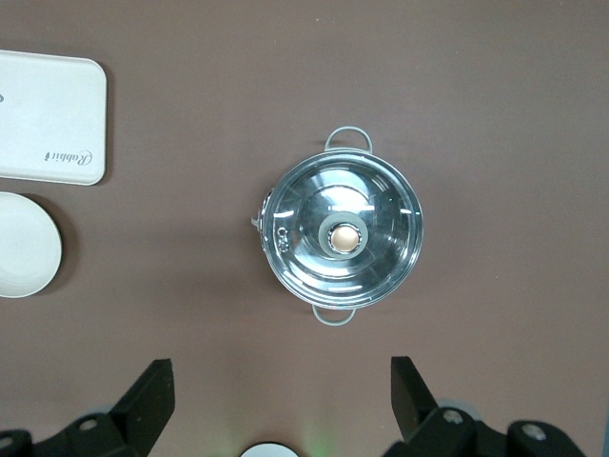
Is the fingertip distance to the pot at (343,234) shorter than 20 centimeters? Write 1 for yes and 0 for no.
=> 0
